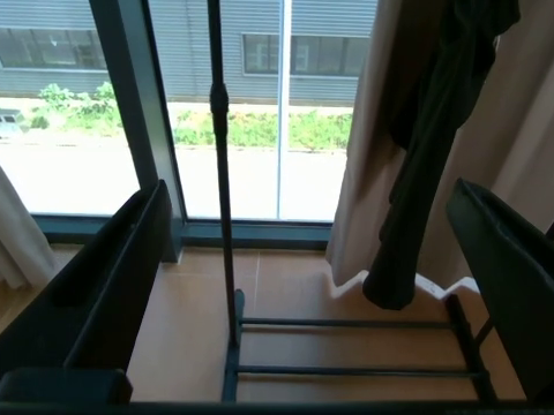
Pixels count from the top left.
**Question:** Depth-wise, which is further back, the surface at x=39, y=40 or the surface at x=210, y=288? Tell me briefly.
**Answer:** The surface at x=210, y=288 sits farther back.

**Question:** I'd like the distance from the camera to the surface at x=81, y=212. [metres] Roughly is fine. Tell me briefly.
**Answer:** That's 1.55 m.

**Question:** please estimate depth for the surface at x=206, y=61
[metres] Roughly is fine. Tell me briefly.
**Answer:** It's 1.14 m away.

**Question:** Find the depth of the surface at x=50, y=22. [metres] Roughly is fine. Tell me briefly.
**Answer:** The camera is 1.07 m from the surface at x=50, y=22.

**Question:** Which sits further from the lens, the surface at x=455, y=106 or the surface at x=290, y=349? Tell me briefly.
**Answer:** The surface at x=290, y=349, I'd say.

